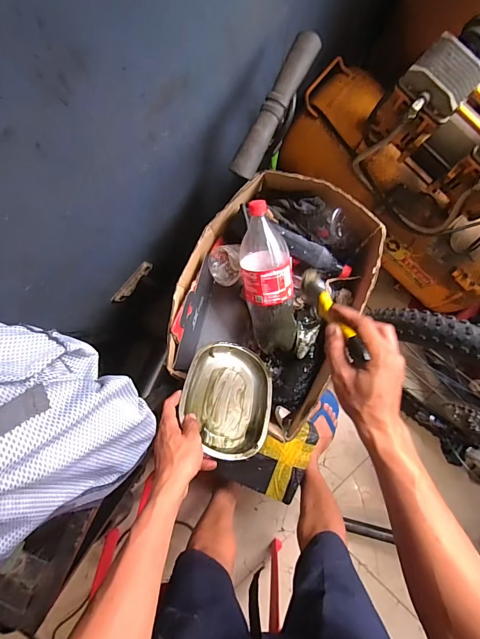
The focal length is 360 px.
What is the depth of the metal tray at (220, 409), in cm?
63.0
